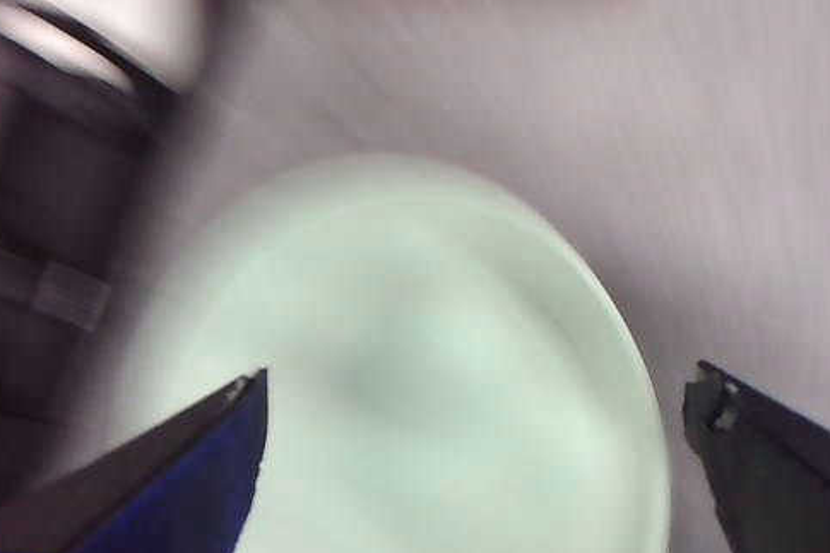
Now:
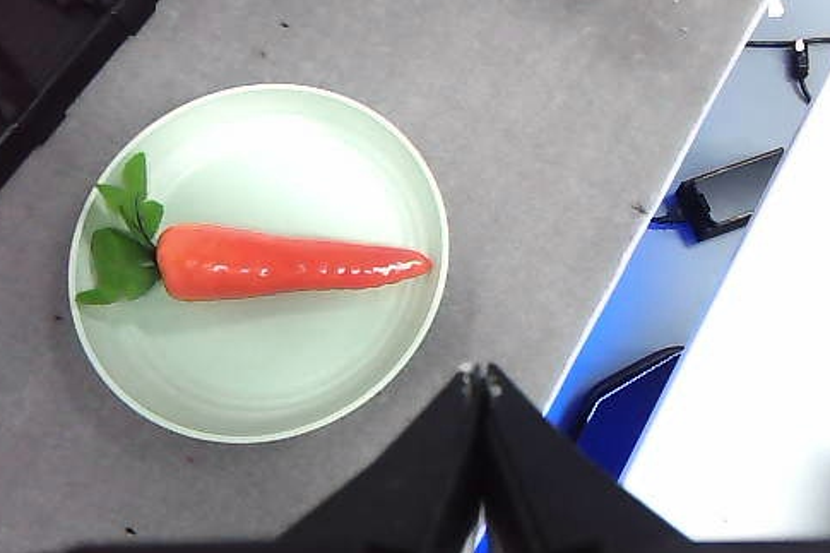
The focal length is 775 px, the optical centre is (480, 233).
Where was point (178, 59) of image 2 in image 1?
[254, 172]
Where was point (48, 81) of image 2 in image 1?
[102, 250]
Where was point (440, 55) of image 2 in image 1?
[606, 69]
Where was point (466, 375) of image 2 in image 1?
on the gripper
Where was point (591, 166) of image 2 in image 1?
out of view
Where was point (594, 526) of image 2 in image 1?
on the gripper
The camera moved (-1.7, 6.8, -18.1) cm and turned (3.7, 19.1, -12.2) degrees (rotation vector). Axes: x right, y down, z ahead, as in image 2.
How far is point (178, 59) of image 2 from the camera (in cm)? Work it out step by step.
Same point in image 1: (254, 172)
Lens distortion: small
With the camera's turn undone = (254, 172) rotated by (-3.7, -19.1, 12.2) degrees = (-48, 131)
Disparity in x = -48 - 178 = -226 px
Pixels from centre = -48 - 480 = -528 px
Depth = (focal length × move right - pixels from centre × move ahead) / disparity = (775 × (-1.7) - (-528) × (-18.1)) / (-226) = (-1317.5 - 9556.8) / (-226) = -10874.3 / (-226) = 48.1 cm
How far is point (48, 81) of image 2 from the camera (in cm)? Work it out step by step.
Same point in image 1: (102, 250)
Lens distortion: small
With the camera's turn undone = (102, 250) rotated by (-3.7, -19.1, 12.2) degrees = (-295, 177)
Disparity in x = -295 - 48 = -343 px
Pixels from centre = -295 - 480 = -775 px
Depth = (focal length × move right - pixels from centre × move ahead) / disparity = (775 × (-1.7) - (-775) × (-18.1)) / (-343) = (-1317.5 - 14027.5) / (-343) = -15345 / (-343) = 44.7 cm
